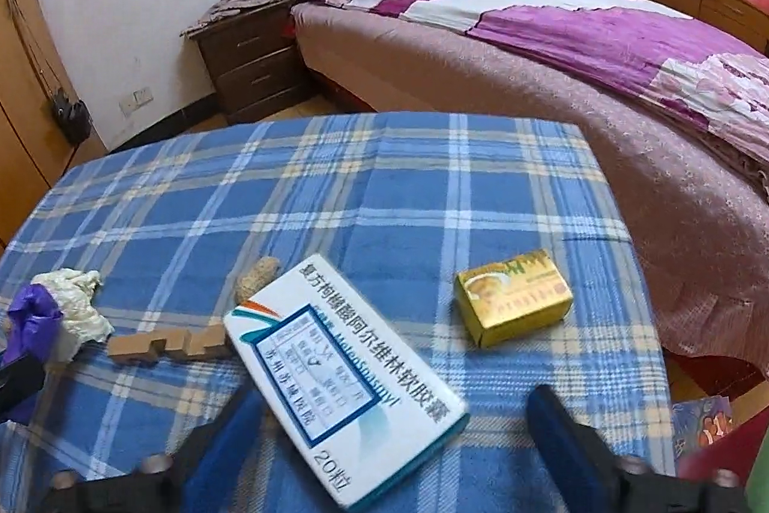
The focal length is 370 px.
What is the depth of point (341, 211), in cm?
19.4
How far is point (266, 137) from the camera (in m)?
0.255
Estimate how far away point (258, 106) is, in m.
1.413
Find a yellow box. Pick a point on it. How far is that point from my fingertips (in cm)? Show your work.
Where the fingertips would meet: at (395, 390), depth ≈ 12.9 cm
Yellow box: at (512, 297), depth ≈ 13.3 cm
Forward = object depth - fingertip depth = 13.3 - 12.9 = 0.4 cm
Right of the fingertips ≈ 4.4 cm
Down from the fingertips ≈ -3.4 cm
Distance = √(forward² + right² + down²) = √(0.4² + 4.4² + (-3.4)²) = 5.6 cm
